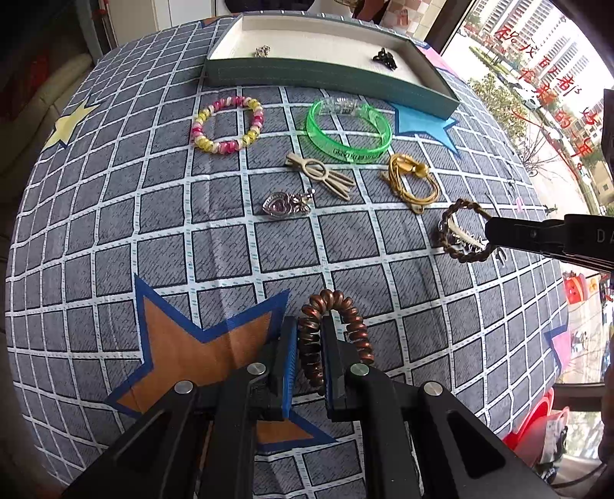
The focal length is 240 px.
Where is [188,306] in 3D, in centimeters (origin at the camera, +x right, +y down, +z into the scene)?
(-7.4, 2.7, 13.1)

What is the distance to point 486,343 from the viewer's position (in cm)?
15.9

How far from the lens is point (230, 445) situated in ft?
0.141

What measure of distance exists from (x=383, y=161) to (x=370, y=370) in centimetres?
17.2

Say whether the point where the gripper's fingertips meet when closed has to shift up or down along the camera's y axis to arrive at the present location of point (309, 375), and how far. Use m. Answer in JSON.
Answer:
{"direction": "down", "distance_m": 0.027}

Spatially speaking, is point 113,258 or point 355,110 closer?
point 113,258

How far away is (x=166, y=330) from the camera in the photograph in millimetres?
125

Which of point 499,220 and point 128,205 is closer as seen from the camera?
point 499,220

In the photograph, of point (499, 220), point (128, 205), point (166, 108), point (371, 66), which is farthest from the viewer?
point (371, 66)

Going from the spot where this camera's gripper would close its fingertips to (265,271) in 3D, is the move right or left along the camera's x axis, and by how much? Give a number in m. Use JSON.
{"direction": "left", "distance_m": 0.027}

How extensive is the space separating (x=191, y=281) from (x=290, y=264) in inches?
2.53

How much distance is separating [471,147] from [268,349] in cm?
31.5

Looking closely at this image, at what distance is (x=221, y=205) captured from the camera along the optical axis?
15.0 centimetres

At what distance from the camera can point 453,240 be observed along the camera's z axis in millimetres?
172

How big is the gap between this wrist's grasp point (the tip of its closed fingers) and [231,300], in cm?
4.9

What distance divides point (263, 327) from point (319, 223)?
77mm

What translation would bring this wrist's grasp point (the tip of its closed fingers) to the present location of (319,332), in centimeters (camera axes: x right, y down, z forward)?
(0.5, 0.1, -1.3)

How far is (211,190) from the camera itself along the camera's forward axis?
151 mm

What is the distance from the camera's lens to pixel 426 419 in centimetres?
5.2

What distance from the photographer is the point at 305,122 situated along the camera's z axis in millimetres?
183

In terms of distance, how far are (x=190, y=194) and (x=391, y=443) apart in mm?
175

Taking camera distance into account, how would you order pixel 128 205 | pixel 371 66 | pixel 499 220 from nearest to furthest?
pixel 499 220
pixel 128 205
pixel 371 66

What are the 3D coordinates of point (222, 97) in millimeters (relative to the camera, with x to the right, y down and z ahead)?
(-86, -162, 180)

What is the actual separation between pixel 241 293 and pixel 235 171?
3.52 inches

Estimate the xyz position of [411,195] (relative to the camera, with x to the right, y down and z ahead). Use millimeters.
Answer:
(81, -53, 171)

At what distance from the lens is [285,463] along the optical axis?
114mm

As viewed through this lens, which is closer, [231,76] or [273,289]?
[273,289]
